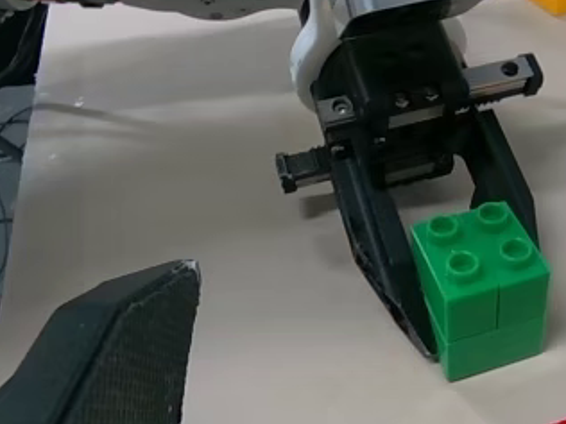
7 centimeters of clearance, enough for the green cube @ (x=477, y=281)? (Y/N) Y
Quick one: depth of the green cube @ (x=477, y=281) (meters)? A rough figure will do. Estimated at 0.20 meters.
